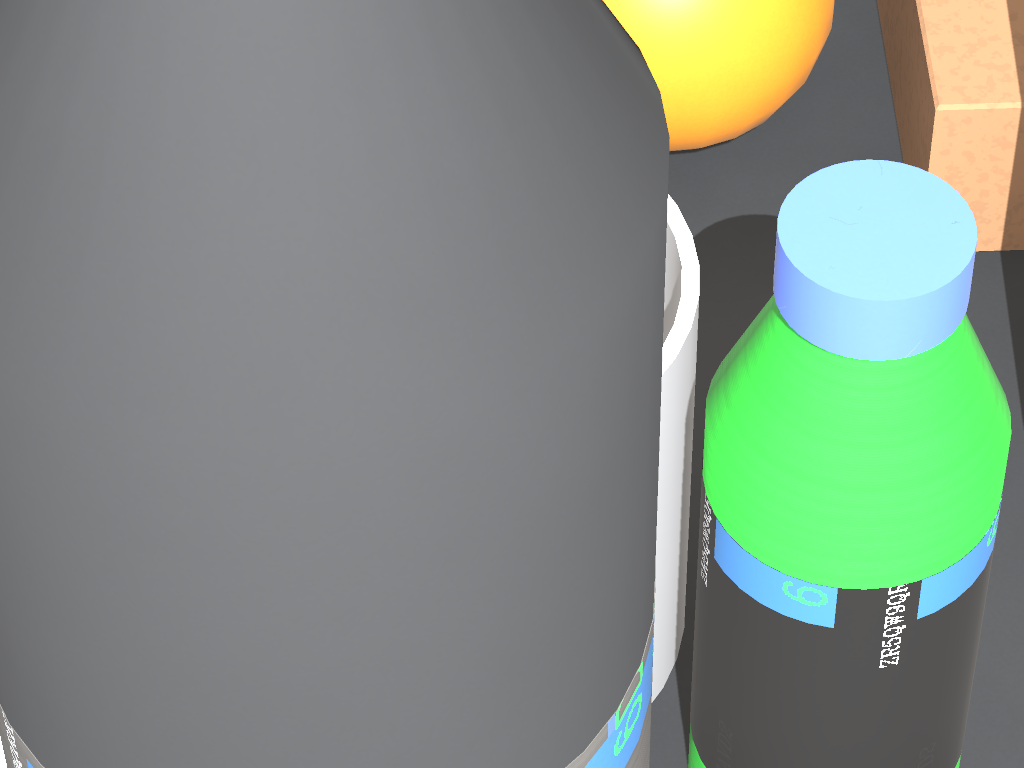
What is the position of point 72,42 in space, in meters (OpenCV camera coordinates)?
(-0.044, -0.034, 0.321)

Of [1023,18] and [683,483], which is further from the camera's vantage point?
[1023,18]

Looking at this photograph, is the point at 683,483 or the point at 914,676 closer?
the point at 914,676

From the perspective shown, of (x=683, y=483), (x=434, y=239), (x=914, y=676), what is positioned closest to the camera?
(x=434, y=239)

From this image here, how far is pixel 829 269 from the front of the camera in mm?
476

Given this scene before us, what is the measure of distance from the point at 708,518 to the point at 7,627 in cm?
17.0

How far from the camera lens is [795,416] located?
492mm

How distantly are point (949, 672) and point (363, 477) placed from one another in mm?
220

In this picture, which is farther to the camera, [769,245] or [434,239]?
[769,245]

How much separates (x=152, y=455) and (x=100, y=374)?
1.0cm

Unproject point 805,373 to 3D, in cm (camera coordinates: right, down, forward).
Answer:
(4.5, -0.2, 48.9)

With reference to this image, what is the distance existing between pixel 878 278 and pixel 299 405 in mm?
165

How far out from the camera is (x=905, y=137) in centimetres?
68.5

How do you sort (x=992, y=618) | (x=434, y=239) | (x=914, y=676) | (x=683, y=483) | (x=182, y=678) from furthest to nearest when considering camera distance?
1. (x=992, y=618)
2. (x=683, y=483)
3. (x=914, y=676)
4. (x=182, y=678)
5. (x=434, y=239)

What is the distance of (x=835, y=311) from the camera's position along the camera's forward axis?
1.559 ft

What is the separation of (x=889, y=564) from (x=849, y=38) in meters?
0.24

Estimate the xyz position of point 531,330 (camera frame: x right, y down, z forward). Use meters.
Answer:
(0.002, -0.006, 0.335)

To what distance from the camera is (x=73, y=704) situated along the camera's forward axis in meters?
0.38

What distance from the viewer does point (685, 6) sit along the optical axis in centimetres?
64.5

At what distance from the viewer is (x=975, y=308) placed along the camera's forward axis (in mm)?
661

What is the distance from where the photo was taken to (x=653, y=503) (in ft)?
1.28

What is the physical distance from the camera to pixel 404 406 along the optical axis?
1.085 ft

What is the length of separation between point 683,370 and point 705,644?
0.05 m
